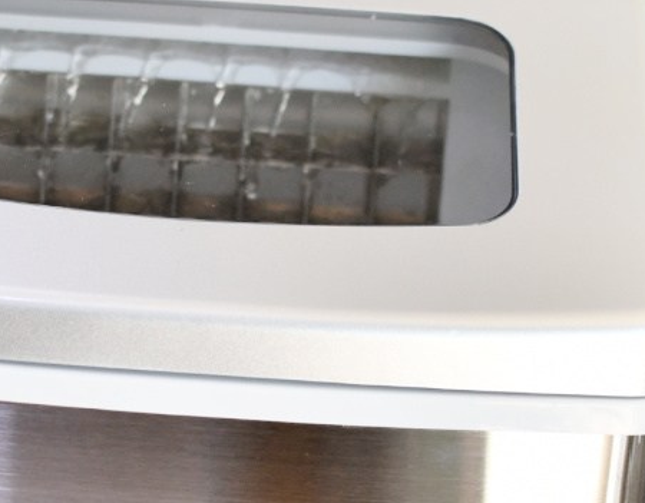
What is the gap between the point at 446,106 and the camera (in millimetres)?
678

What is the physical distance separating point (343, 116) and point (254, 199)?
48 millimetres

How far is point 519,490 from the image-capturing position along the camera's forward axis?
21.6 inches

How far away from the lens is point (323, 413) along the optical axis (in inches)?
21.1

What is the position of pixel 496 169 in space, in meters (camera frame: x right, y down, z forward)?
(0.06, -0.03, 0.64)

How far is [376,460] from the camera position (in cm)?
55

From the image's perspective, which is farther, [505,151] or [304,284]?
[505,151]

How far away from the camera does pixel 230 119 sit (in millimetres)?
696

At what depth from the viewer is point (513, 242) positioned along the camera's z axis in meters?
0.56

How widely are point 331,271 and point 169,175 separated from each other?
0.17m

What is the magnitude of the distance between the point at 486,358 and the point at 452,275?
30mm

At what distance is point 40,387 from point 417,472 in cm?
12

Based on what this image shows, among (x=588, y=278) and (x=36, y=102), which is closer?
(x=588, y=278)

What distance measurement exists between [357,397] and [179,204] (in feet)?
0.59

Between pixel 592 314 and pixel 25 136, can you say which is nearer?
pixel 592 314

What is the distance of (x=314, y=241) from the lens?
552 mm

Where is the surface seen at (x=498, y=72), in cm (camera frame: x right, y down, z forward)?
(6, -7, 65)

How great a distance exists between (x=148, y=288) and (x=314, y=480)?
0.08m

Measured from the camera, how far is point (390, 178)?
27.1 inches

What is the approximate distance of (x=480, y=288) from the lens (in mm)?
540

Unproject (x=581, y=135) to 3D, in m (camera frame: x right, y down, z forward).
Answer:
(0.09, -0.04, 0.59)
